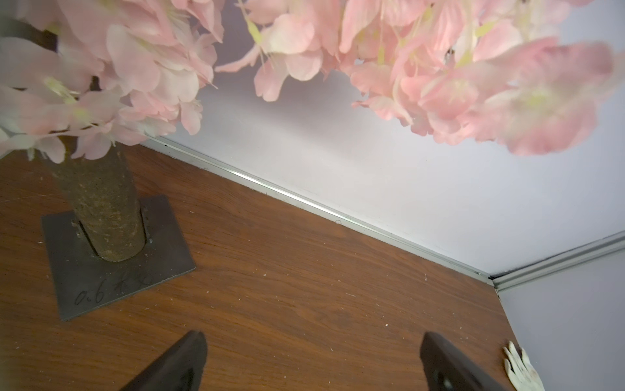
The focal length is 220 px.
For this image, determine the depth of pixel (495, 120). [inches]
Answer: 3.5 inches
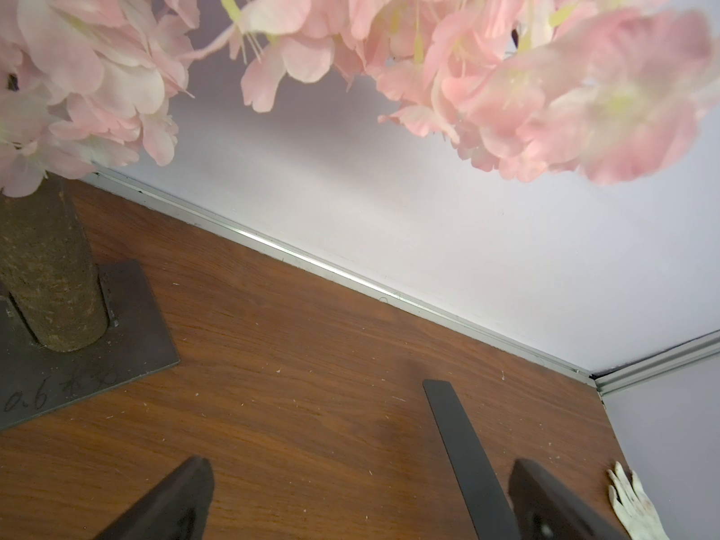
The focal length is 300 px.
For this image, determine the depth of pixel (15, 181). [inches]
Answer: 5.1 inches
